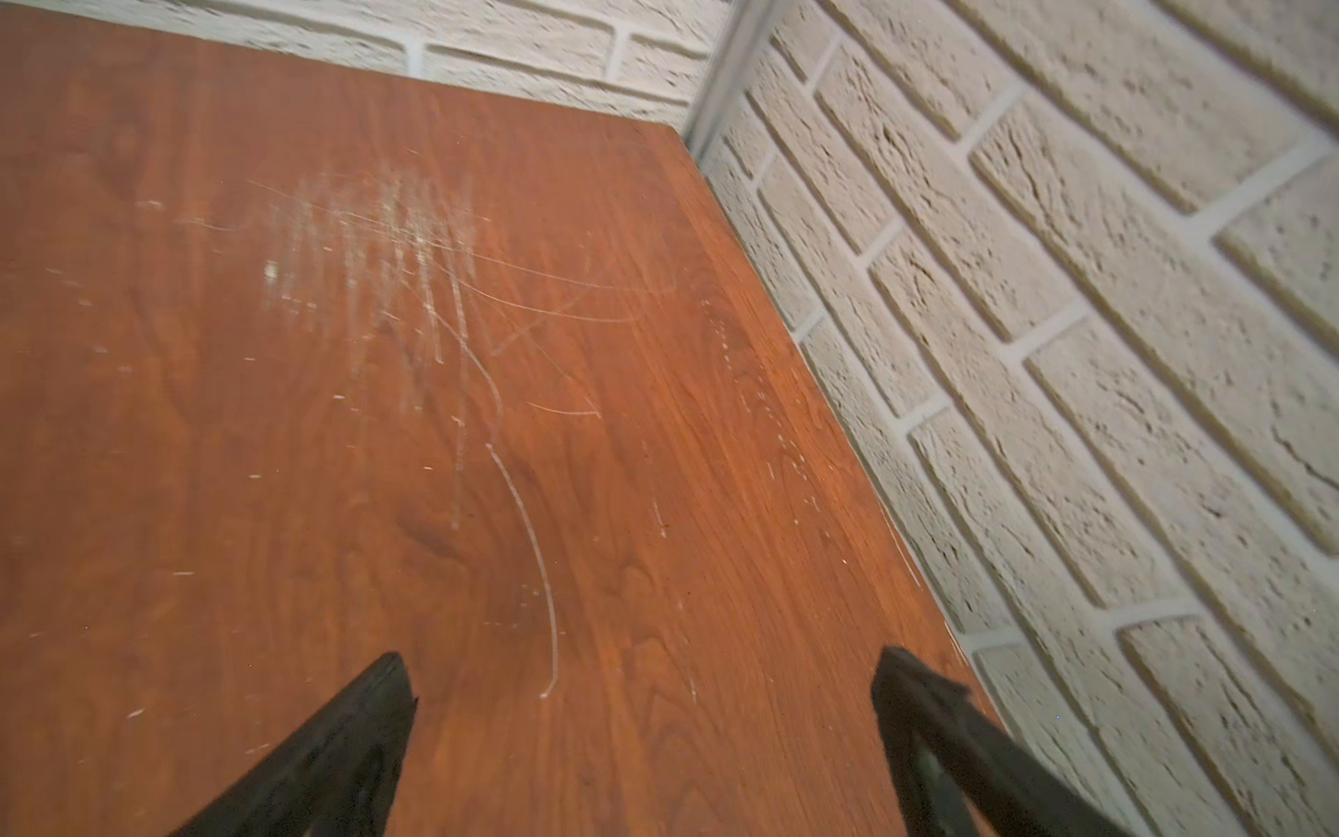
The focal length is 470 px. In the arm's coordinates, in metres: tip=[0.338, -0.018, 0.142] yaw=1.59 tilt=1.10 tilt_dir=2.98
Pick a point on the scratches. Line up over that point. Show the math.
Scratches: pixel (377, 246)
Where the gripper would land: (541, 720)
Gap right in the picture: about -0.134 m
Gap up in the picture: about 0.229 m
Picture right, in the arm's axes = (cos(yaw), sin(yaw)) = (cos(1.59), sin(1.59)) = (-0.019, 1.000)
Picture up, in the arm's axes = (-sin(yaw), cos(yaw)) = (-1.000, -0.019)
Move = gap right * picture right + gap up * picture up = -0.134 * (-0.019, 1.000) + 0.229 * (-1.000, -0.019) = (-0.226, -0.138) m
Goal = tip + move = (0.338, -0.018) + (-0.226, -0.138) = (0.112, -0.156) m
Length of the move = sqrt((-0.226)^2 + (-0.138)^2) = 0.265 m
Lined up before the move (within 0.02 m)? 0.265 >= 0.02, so no
